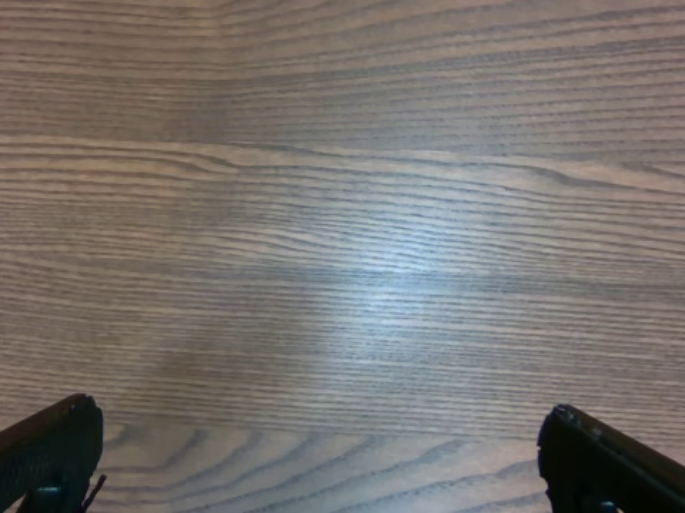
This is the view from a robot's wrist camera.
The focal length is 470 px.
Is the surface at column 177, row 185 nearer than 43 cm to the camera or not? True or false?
true

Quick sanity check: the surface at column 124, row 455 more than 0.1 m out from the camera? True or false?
true

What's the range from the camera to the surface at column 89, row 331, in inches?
The surface at column 89, row 331 sits about 9.8 in away.

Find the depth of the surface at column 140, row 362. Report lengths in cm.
It's 24.9 cm away.

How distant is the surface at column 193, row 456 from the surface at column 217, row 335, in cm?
Just about 6.5 cm.

